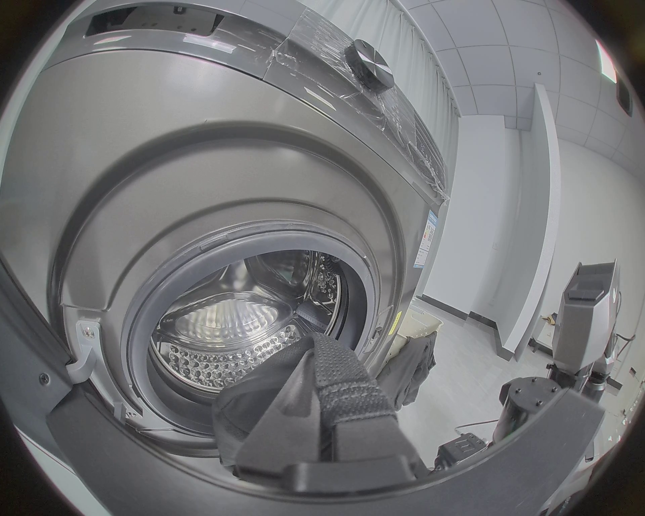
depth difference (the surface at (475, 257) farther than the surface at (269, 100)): 1675 mm
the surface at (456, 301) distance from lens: 1894 mm
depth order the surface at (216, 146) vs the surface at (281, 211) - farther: The surface at (281, 211)
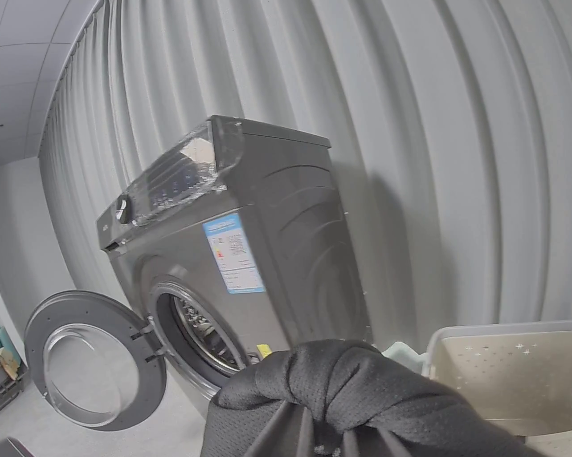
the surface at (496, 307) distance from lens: 575 mm
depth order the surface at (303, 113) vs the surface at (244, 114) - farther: The surface at (244, 114)
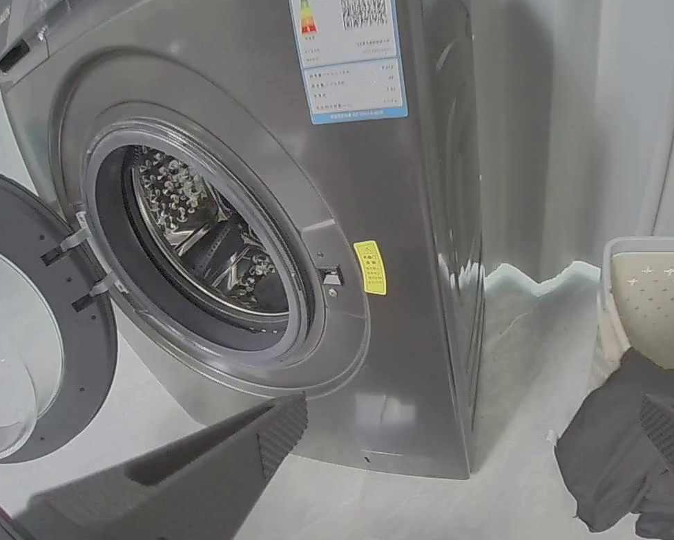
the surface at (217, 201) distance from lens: 782 mm
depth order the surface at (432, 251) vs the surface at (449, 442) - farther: The surface at (449, 442)
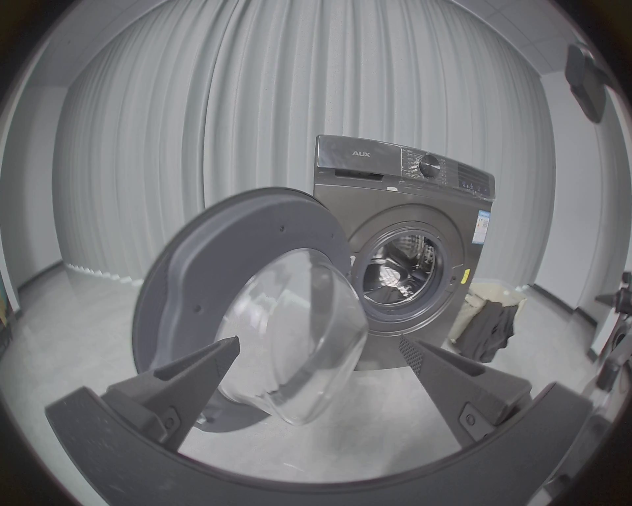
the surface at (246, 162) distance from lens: 841 mm
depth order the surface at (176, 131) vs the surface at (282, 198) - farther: The surface at (176, 131)
